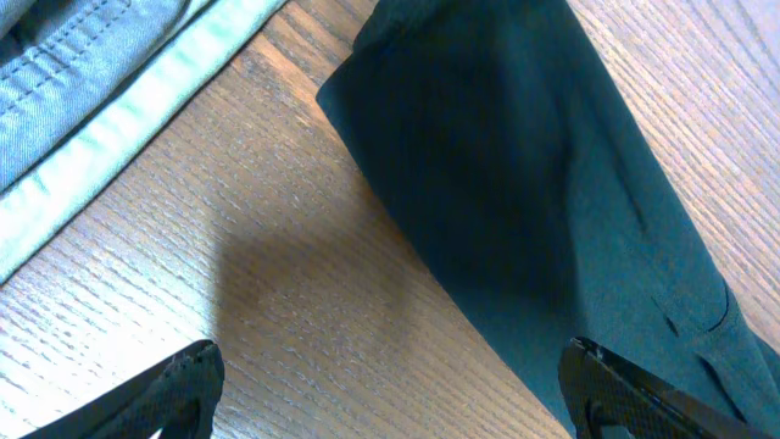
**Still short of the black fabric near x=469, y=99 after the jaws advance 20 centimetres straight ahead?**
No.

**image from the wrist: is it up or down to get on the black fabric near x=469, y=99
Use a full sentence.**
Aiming the end effector at the black fabric near x=469, y=99 requires, in the camera image, a move up.

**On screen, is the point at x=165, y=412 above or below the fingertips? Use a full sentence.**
In the picture, the point at x=165, y=412 is below the fingertips.

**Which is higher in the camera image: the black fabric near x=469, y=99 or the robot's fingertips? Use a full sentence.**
The black fabric near x=469, y=99 is higher in the camera image.

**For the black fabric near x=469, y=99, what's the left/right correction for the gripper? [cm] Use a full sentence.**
The lateral move that lines the hand up with the black fabric near x=469, y=99 is 3.4 centimetres right.

